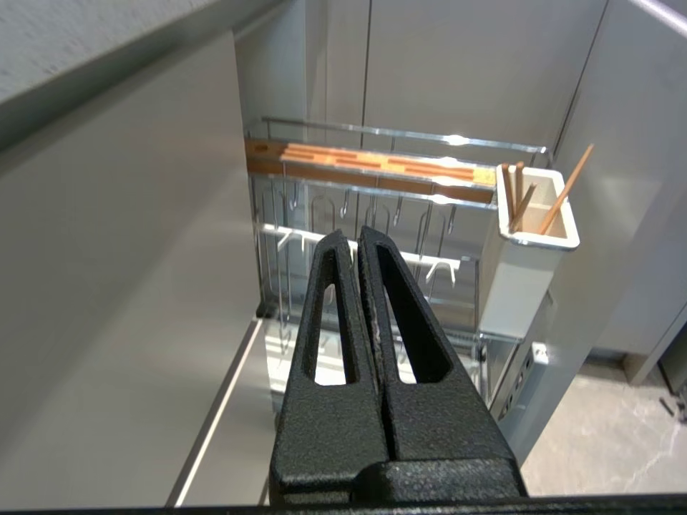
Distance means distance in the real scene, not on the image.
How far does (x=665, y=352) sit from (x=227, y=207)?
1.021m

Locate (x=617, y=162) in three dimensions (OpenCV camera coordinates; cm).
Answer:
(28.3, -9.8, 50.0)

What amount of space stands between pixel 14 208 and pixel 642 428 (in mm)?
1114

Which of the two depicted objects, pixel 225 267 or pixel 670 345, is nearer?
pixel 225 267

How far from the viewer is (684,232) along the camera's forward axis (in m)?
0.814

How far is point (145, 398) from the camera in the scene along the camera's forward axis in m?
0.337

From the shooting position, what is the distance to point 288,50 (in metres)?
0.674

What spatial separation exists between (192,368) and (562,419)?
82.4 centimetres

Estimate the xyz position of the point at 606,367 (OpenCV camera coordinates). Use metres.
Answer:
(0.575, 0.242, 1.049)

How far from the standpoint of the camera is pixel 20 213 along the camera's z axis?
0.640 feet

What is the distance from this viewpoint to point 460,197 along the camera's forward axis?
23.74 inches

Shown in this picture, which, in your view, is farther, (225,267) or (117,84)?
(225,267)

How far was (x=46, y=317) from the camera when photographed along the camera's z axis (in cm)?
22.3

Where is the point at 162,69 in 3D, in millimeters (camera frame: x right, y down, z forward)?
(-115, -120, 288)

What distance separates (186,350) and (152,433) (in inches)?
2.79

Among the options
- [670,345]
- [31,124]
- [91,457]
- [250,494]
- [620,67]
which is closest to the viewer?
[31,124]

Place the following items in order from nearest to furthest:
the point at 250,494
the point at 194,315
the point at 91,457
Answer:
1. the point at 91,457
2. the point at 194,315
3. the point at 250,494

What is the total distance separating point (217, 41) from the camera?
1.169 feet

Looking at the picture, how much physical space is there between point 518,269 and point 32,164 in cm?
47.0

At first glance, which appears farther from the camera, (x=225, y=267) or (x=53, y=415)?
(x=225, y=267)

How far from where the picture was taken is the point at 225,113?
1.284 ft

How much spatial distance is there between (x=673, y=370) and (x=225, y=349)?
97.4 cm

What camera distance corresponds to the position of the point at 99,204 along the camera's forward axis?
9.67 inches
